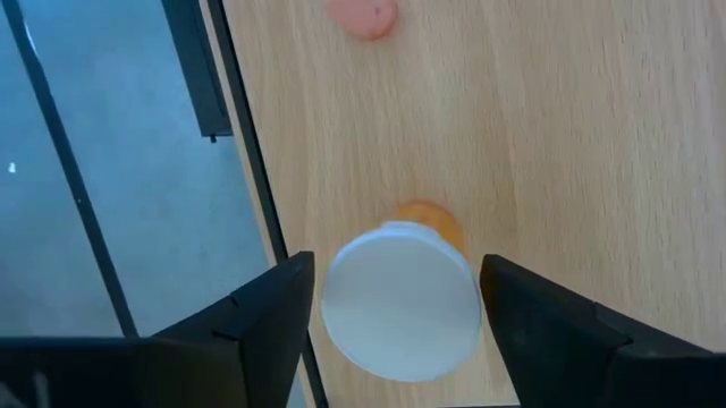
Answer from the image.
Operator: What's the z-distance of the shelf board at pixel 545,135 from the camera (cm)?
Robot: Around 14.4 centimeters.
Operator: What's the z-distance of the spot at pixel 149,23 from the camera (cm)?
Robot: Around 111.3 centimeters.
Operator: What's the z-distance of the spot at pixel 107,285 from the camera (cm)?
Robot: Around 138.5 centimeters.
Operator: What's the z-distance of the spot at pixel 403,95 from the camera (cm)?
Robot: Around 15.3 centimeters.
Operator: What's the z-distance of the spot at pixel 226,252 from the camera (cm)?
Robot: Around 121.4 centimeters.
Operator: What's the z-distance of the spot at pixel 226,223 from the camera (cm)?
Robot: Around 119.0 centimeters.
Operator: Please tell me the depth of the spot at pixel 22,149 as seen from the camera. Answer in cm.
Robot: Around 135.9 centimeters.
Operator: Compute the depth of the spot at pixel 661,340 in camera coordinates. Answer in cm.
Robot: Around 5.7 centimeters.
